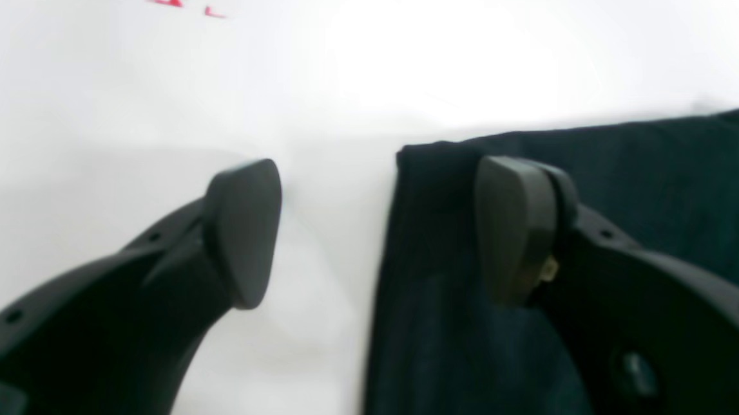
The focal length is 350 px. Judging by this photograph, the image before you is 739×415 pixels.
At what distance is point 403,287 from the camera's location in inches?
5.11

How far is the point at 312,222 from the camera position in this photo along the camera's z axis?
13.4 cm

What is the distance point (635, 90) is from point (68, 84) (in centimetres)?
22.6

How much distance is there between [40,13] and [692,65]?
0.885 ft

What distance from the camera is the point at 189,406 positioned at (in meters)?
0.127

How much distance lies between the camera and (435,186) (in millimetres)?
131

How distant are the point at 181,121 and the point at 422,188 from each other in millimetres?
95

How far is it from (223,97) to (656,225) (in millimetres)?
166

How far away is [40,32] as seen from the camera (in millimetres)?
138

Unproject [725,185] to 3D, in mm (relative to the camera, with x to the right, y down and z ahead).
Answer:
(129, -8, 118)

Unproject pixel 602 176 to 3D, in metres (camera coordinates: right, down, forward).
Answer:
(0.083, -0.011, 0.120)

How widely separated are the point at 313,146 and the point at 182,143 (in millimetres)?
48

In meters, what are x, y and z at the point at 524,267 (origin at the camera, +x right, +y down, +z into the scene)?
(0.035, 0.014, 0.078)

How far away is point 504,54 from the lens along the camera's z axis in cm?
14.1

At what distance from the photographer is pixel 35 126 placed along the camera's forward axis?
0.437 feet

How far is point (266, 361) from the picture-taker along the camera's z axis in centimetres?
12.9

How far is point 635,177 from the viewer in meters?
0.120

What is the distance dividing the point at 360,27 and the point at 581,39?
0.308 feet
